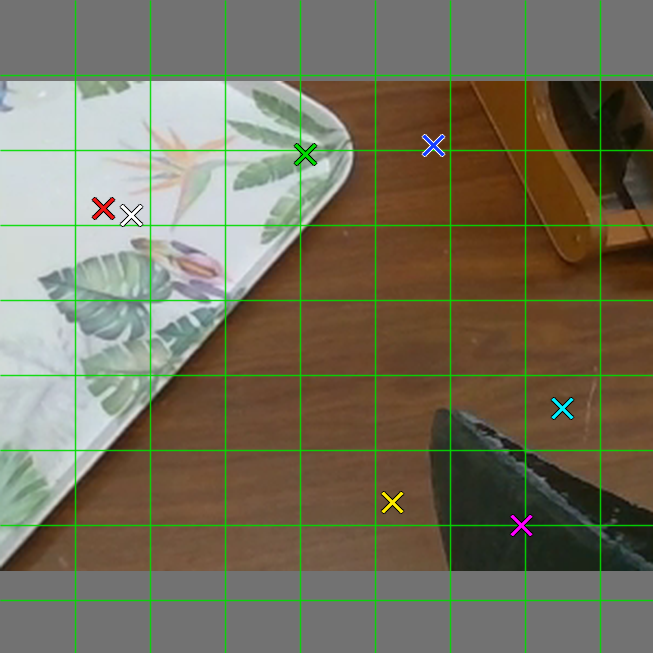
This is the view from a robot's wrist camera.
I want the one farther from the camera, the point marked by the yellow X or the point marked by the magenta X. The point marked by the yellow X
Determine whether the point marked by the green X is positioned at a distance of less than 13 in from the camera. No
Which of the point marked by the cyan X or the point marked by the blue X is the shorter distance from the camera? The point marked by the cyan X
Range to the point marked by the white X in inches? 18.6 in
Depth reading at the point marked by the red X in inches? 18.6 in
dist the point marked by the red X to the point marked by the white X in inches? 0.7 in
